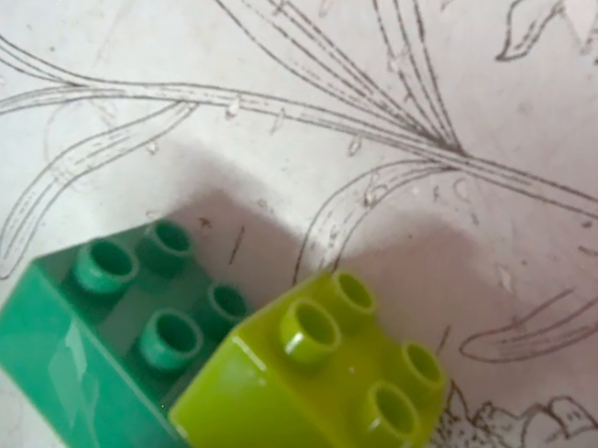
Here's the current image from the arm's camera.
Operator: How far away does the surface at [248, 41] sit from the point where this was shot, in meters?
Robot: Approximately 0.116 m.
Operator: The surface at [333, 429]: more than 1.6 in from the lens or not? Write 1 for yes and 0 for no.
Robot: 1
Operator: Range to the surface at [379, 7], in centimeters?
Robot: Approximately 10.4 cm.
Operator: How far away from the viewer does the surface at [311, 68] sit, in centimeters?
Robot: Approximately 11.2 cm.
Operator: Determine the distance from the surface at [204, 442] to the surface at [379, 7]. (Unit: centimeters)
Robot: Approximately 7.0 cm.
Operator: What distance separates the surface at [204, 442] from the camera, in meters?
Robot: Approximately 0.094 m.
